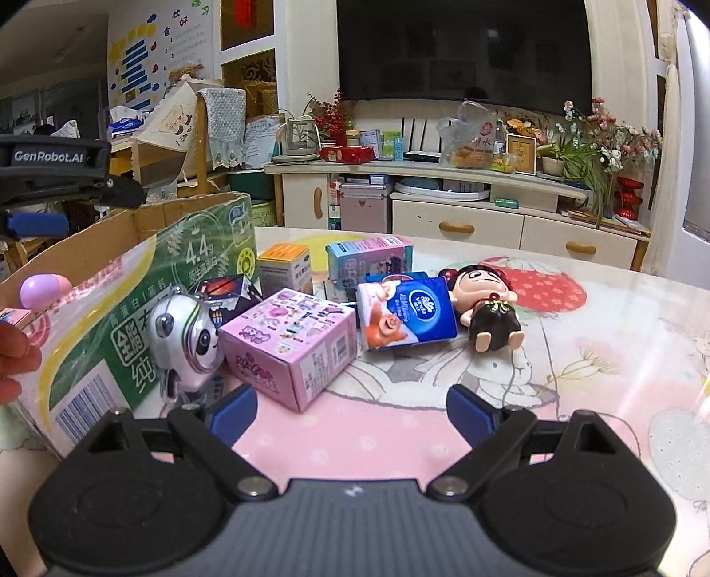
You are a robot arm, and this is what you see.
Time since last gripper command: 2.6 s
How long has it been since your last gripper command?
It has been 2.6 seconds since my last gripper command.
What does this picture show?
It shows a gripper's view of a patterned table with toys and small packages on it, in a room with a cabinet and a large dark screen.
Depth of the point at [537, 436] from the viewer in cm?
about 7.5 cm
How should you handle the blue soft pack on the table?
Grip it gently so the soft wrapping isn't crushed or torn.
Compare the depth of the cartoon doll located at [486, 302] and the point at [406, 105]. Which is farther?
the point at [406, 105]
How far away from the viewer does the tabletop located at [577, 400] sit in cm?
about 19.0 cm
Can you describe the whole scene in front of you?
A table with a pink and white cartoon-patterned cover holds several small boxes, a blue soft pack, a black-haired cartoon figure and a silver robot-like toy, with an open cardboard box at the left. Behind the table is a white cabinet with flowers and assorted household items on top, and a large dark screen hangs above it. Black gripper parts are visible along the bottom edge and at the left.
